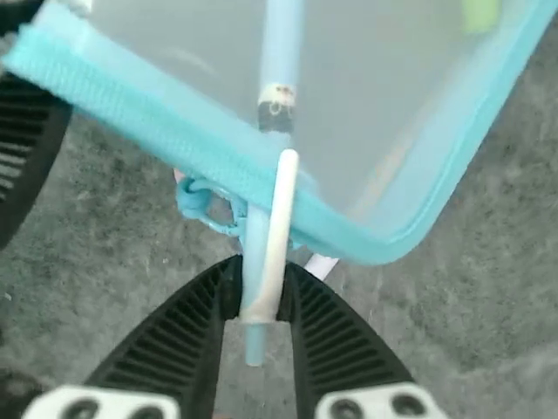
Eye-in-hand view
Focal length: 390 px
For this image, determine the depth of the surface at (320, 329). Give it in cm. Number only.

10.0

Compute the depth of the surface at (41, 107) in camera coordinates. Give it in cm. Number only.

10.6

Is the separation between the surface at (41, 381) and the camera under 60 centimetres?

Yes.

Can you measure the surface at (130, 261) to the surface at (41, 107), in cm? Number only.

11.9

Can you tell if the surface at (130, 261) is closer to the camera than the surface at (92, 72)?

No.

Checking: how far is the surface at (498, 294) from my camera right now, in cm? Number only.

21.5

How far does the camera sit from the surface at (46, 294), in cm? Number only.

21.8

